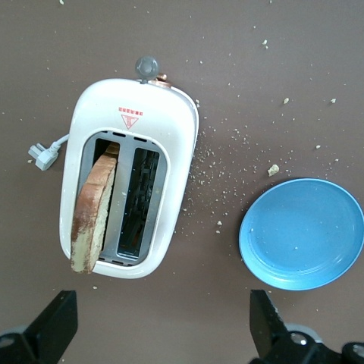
(1) Estimate the straight-line distance from the gripper tips to the bread slice @ (92, 216).
Solution: 4.3 inches
(2) Estimate the straight-line distance from the gripper tips to the blue plate @ (303, 234).
Solution: 15.0 inches
(3) Estimate the straight-line distance from the gripper tips to the white toaster @ (130, 177).
Solution: 6.5 inches
